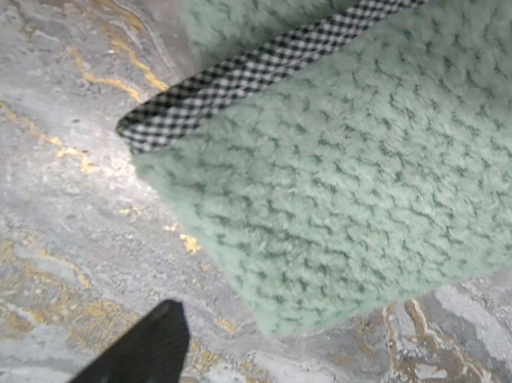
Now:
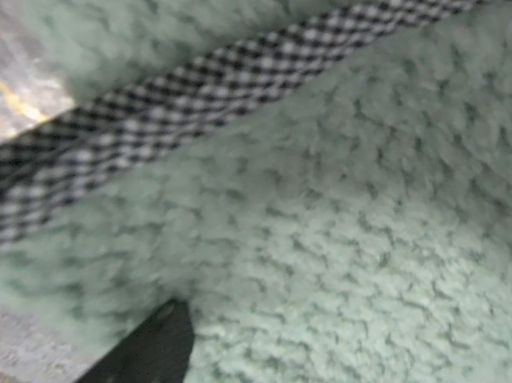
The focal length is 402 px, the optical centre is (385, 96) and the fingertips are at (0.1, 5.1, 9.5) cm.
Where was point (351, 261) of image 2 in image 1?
[375, 178]
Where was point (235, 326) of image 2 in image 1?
[297, 241]
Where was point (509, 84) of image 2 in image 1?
[468, 40]
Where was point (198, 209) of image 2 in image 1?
[277, 139]
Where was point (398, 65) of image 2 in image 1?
[400, 33]
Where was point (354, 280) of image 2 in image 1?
[378, 195]
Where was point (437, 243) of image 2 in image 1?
[434, 163]
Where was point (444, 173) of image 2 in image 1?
[434, 108]
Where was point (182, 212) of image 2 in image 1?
[267, 140]
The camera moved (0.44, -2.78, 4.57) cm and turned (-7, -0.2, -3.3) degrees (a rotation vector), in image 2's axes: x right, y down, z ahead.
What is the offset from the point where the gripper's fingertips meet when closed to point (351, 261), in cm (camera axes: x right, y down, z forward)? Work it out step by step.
Match in image 1: (375, 178)
Lens distortion: small
Without the rotation = (375, 178) rotated by (7, 0.2, 3.3) degrees = (373, 127)
Parallax in y = 127 - 261 = -134 px
Pixels from centre = 127 - 96 = 31 px
Depth = (focal length × move down - pixels from centre × move ahead) / parallax = (402 × (-2.78) - 31 × 4.57) / (-134) = (-1117.56 - 141.67) / (-134) = -1259.23 / (-134) = 9.4 cm
Right of the camera ≈ -0.8 cm
Down from the camera ≈ 3.6 cm
Offset = (right, down, depth) - fingertips = (-0.8, 3.6, 9.4) - (0.1, 5.1, 9.5) = (-0.9, -1.5, -0.1) cm
Between the fingers? maybe
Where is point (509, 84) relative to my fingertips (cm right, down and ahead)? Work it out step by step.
Match in image 1: (468, 40)
Lens distortion: small
Without the rotation = (468, 40) rotated by (7, 0.2, 3.3) degrees = (476, -6)
Parallax in y = -6 - 84 = -90 px
Pixels from centre = -6 - 96 = -102 px
Depth = (focal length × move down - pixels from centre × move ahead) / parallax = (402 × (-2.78) - (-102) × 4.57) / (-90) = (-1117.56 - (-466.14)) / (-90) = -651.42 / (-90) = 7.2 cm
Right of the camera = (x - centre x) × depth / focal length = (509 - 385) × 7.2 / 402 = 2.2 cm
Down from the camera = (y - centre y) × depth / focal length = (84 - 96) × 7.2 / 402 = -0.2 cm
Offset = (right, down, depth) - fingertips = (2.2, -0.2, 7.2) - (0.1, 5.1, 9.5) = (2.1, -5.3, -2.3) cm
Between the fingers? no
